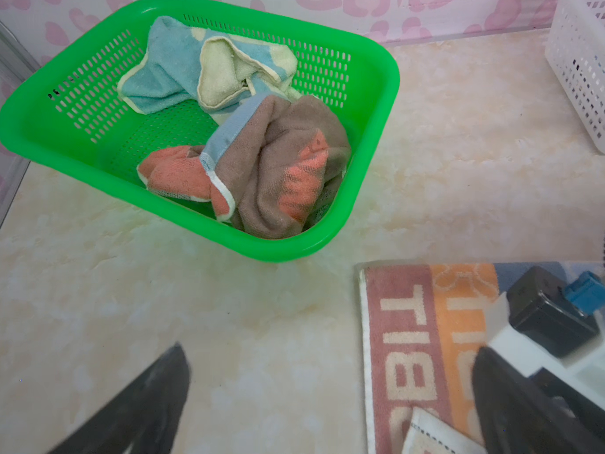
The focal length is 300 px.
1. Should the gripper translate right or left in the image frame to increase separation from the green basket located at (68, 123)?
right
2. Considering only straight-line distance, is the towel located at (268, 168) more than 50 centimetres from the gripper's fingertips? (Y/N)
N
